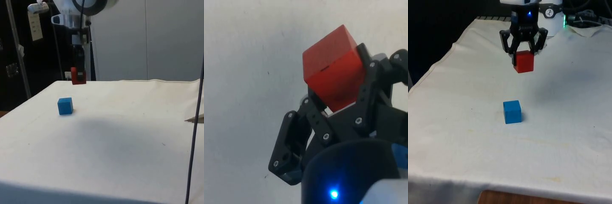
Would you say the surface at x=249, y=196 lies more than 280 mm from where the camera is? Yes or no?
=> yes
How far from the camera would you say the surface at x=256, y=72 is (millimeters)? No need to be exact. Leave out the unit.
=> 419
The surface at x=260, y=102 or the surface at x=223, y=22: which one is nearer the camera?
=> surface at x=223, y=22
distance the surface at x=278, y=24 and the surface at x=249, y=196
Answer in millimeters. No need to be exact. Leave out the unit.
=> 398
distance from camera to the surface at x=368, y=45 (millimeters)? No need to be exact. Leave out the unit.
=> 397
